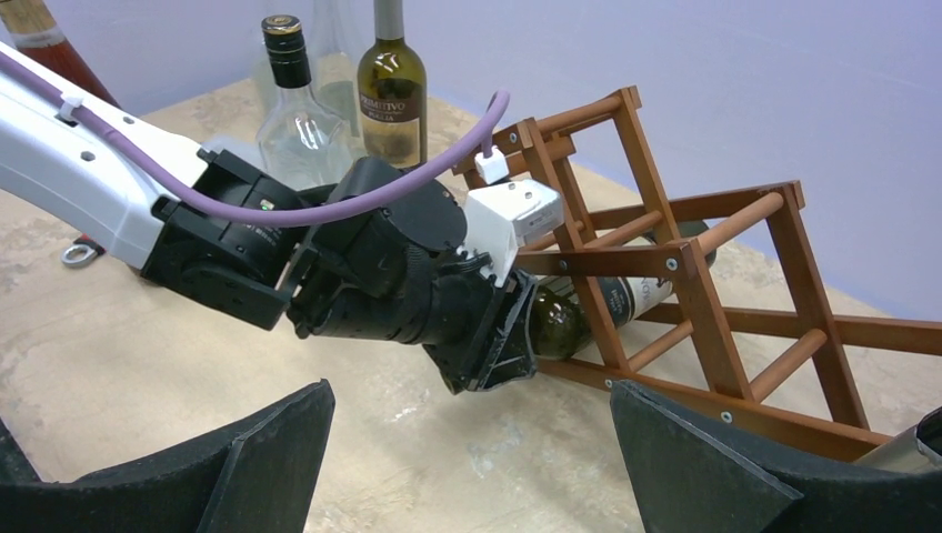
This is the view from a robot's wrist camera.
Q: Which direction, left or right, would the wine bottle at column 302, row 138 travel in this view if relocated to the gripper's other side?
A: right
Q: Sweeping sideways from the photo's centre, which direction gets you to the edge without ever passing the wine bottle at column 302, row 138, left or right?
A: right
